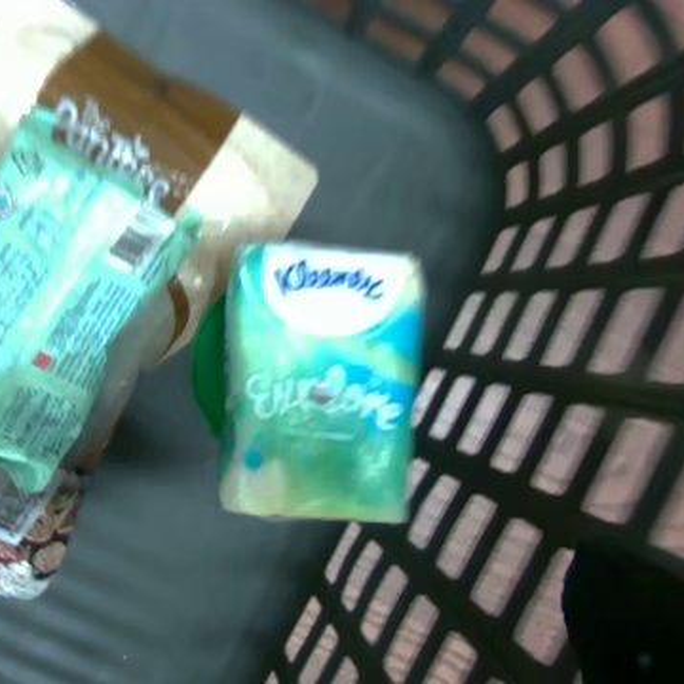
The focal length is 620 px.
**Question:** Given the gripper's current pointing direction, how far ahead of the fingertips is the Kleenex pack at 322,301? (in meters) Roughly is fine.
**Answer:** 0.08

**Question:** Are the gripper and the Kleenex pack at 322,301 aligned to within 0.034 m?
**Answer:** yes

